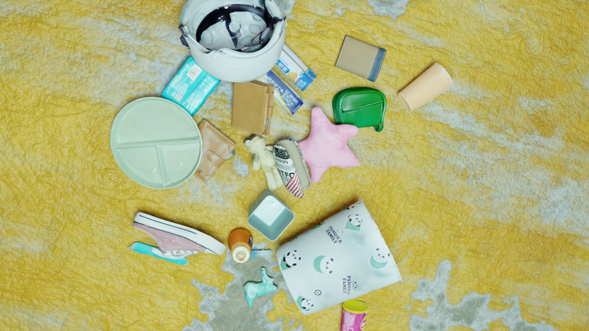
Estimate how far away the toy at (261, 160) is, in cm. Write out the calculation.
Opposite edges: (254, 134), (272, 190)
Physical size ~ 15.1 cm
Apparent size = sqrt((272 - 254)**2 + (190 - 134)**2) = 59 px
Focal length ~ 420 px
Distance from the camera = focal length * physical size / apparent size = 420 * 15.1 / 59 = 107.5 cm
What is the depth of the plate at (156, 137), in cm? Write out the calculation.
Opposite edges: (109, 143), (202, 143)
Physical size ~ 22.6 cm
Apparent size = 202 - 109 = 93 px
Distance from the camera = focal length * physical size / apparent size = 420 * 22.6 / 93 = 102.1 cm
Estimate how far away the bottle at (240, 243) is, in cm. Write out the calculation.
Opposite edges: (240, 227), (240, 263)
Physical size ~ 8.9 cm
Apparent size = 263 - 227 = 36 px
Distance from the camera = focal length * physical size / apparent size = 420 * 8.9 / 36 = 103.8 cm
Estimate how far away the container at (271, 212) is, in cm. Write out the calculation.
Opposite edges: (254, 202), (285, 229)
Physical size ~ 10.6 cm
Apparent size = sqrt((285 - 254)**2 + (229 - 202)**2) = 41 px
Distance from the camera = focal length * physical size / apparent size = 420 * 10.6 / 41 = 108.6 cm
